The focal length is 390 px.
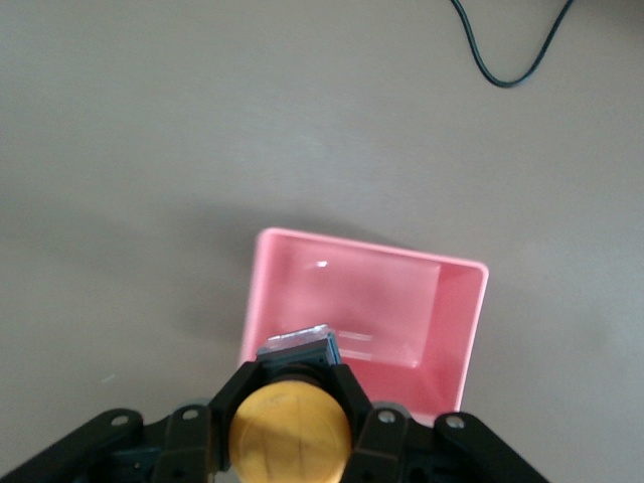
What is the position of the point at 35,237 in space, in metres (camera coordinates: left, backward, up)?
(0.231, -0.308, 0.004)

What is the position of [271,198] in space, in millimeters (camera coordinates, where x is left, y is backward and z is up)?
(42, -307, 35)

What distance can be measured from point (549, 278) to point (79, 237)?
1.247 feet

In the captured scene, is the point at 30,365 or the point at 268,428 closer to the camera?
the point at 268,428

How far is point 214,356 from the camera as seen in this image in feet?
1.048

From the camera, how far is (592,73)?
0.297 m

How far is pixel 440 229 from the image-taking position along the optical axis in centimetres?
31.0

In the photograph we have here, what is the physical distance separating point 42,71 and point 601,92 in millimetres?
431

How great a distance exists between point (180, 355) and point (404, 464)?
0.259 metres

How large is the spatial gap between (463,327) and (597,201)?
16.2 centimetres

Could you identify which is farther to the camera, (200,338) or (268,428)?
(200,338)

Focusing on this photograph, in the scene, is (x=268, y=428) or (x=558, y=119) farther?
(x=558, y=119)

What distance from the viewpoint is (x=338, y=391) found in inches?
5.30

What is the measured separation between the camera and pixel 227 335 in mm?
318

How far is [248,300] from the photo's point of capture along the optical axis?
0.315 m

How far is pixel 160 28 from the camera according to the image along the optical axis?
29.3 cm

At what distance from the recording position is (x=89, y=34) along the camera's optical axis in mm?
293
